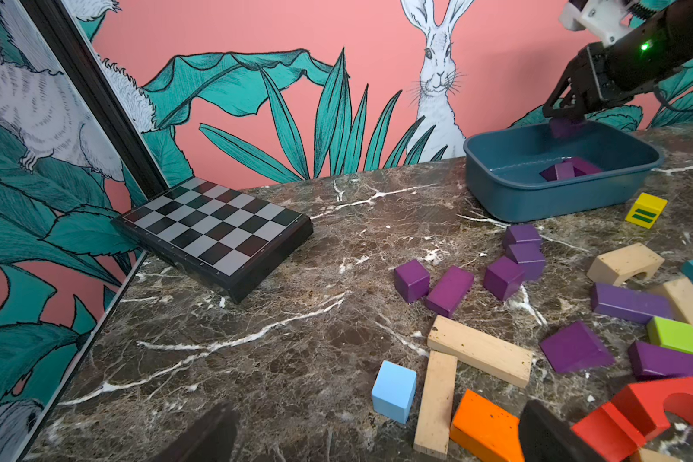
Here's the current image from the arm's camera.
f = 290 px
Let me know whether the light blue cube at column 392, row 393 exceeds 1 centimeter in width.
(A) Yes (B) No
A
